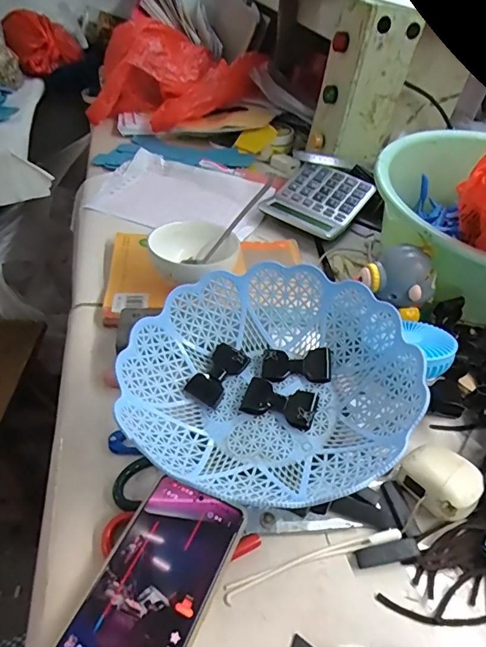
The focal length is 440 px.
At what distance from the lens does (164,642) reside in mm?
273

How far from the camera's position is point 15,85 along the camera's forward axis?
3.208ft

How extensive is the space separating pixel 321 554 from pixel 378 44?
704mm

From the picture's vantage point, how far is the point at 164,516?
0.33 metres

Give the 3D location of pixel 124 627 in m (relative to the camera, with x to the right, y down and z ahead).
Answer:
(-0.075, 0.192, 0.278)

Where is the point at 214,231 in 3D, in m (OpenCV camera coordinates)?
(-0.037, -0.119, 0.570)

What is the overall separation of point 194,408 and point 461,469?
23.2cm

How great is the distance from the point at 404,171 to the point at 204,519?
1.747 ft

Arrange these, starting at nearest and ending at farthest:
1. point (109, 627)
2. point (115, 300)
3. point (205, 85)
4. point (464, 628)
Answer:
point (109, 627) → point (464, 628) → point (115, 300) → point (205, 85)

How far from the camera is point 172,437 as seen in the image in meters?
0.37

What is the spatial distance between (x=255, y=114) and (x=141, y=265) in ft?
1.69

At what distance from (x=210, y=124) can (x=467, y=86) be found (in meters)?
0.52

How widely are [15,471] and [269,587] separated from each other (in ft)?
3.01

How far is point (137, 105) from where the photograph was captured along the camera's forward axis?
957mm

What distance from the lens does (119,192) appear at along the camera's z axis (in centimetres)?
73.0

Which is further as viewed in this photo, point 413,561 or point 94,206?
point 94,206

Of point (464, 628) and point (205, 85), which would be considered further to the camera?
point (205, 85)

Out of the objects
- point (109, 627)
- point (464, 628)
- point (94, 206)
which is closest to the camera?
point (109, 627)

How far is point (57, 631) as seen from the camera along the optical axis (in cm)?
27.7

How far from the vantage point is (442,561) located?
0.34 metres

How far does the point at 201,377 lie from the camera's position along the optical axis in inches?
16.32

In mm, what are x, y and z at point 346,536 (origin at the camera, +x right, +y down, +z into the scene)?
(82, 168, 345)

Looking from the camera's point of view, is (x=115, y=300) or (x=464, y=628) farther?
(x=115, y=300)
